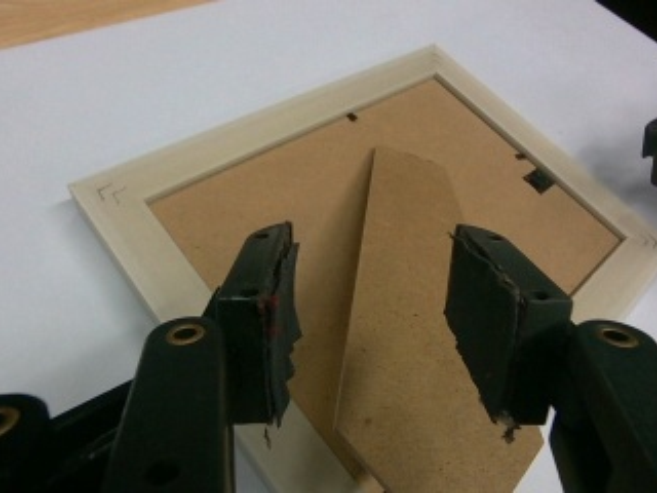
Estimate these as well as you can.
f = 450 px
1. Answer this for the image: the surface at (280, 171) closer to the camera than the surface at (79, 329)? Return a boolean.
false
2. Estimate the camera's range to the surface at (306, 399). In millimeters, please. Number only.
170
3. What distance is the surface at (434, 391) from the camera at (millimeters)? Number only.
128
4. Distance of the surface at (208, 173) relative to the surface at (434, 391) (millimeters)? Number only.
144
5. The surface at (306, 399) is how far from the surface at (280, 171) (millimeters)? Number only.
113
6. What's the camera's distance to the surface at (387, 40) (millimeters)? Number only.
338
